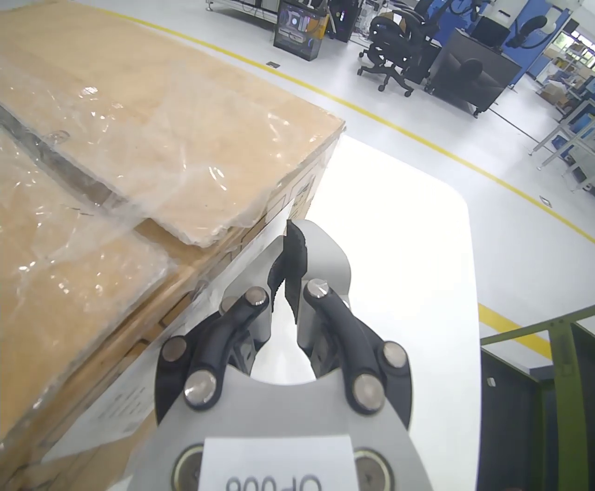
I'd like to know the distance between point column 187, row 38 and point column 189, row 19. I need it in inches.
About 25.2 inches.

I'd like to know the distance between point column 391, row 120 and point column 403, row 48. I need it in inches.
About 38.6 inches.

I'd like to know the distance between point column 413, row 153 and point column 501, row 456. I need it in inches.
About 72.6 inches.

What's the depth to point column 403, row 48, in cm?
About 217.1 centimeters.

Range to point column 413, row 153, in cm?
About 174.7 centimeters.

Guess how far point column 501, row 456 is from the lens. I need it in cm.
About 61.9 centimeters.

